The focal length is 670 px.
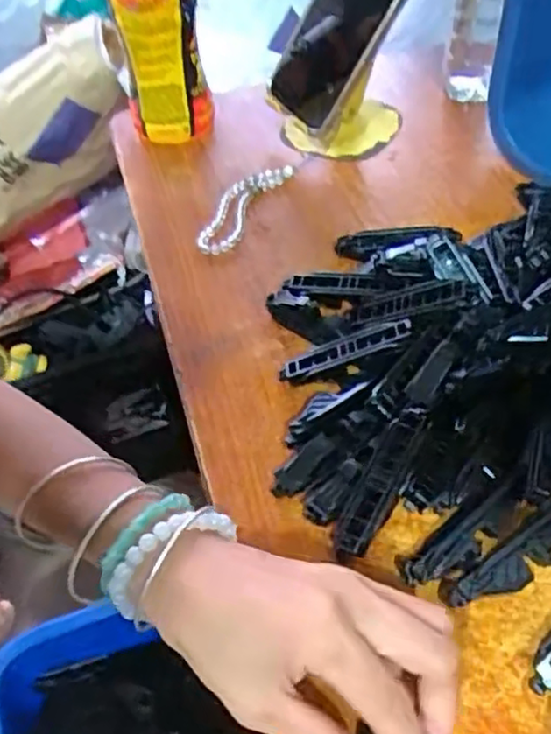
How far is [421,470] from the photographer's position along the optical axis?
12.85 inches

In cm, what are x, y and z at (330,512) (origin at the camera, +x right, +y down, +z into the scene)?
(2.7, 7.2, 33.2)

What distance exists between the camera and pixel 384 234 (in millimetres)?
444

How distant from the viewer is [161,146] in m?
0.571

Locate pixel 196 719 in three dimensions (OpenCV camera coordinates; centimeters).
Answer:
(-7.2, 32.1, 60.4)

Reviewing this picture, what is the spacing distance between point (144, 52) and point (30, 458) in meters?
0.354

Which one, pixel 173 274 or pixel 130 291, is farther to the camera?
pixel 130 291

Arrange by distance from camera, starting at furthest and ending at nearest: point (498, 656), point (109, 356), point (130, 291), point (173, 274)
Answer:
1. point (130, 291)
2. point (109, 356)
3. point (173, 274)
4. point (498, 656)

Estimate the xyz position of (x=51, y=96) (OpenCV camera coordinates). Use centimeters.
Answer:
(-25.5, -30.8, 76.6)

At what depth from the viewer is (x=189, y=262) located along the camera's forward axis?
0.472m

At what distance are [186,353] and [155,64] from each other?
25.4 cm

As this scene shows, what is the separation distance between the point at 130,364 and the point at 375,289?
44.0 centimetres

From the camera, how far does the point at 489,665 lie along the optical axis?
0.291 m

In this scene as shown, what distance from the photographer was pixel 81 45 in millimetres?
741

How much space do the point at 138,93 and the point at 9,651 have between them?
49.2cm

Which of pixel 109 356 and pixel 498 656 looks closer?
pixel 498 656

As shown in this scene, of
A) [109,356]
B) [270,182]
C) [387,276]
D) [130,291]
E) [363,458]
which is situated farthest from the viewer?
[130,291]

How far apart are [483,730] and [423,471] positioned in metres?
0.112

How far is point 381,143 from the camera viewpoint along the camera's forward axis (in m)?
0.551

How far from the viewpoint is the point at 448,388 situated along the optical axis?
34.5cm

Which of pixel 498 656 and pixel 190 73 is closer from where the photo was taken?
pixel 498 656

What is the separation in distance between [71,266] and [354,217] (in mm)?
450

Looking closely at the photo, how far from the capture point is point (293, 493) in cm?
34.5
